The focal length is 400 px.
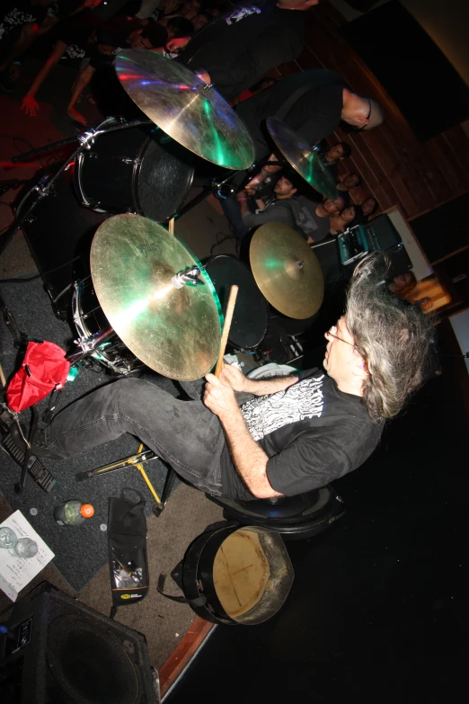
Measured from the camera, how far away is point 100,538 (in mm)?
2207

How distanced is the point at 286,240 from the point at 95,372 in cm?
161

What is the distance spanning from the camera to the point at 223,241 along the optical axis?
3986 mm

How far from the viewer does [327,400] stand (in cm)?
168

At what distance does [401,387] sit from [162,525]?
1.76 metres

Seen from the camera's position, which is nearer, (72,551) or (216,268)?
(72,551)

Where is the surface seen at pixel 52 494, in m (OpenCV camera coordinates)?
(-0.95, 0.75, 2.09)

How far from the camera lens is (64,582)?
2.02m

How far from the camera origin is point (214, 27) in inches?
107

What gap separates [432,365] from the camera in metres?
2.71

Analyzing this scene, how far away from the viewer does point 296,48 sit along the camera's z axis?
2875 mm

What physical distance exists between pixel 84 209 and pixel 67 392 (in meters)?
1.01

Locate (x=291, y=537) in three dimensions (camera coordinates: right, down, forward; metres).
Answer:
(0.30, 0.98, 2.12)

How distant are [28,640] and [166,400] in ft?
3.39

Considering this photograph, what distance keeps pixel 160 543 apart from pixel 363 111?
3.48 metres

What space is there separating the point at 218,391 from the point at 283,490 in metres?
0.46

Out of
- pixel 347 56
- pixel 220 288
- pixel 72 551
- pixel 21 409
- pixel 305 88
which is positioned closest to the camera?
pixel 21 409

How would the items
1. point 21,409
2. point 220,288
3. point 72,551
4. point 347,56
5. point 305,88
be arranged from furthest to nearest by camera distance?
point 347,56 → point 305,88 → point 220,288 → point 72,551 → point 21,409

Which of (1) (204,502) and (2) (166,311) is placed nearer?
(2) (166,311)

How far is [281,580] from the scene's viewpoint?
2498 mm

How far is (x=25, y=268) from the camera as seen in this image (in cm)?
241

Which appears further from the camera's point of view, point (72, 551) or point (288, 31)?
point (288, 31)

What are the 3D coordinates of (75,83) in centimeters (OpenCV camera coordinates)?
(-128, -216, 323)
